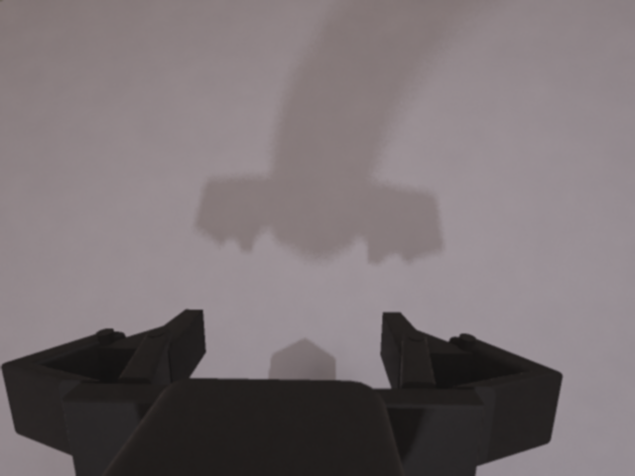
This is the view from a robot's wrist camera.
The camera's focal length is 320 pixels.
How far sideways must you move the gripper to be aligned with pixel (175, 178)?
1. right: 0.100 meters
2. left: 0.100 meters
2
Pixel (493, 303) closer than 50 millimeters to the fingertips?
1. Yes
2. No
2
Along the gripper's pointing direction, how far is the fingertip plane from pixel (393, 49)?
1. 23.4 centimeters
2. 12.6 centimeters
1
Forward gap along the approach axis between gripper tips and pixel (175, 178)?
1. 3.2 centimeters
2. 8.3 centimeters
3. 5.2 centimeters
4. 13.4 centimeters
4
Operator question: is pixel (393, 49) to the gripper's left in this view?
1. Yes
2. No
2
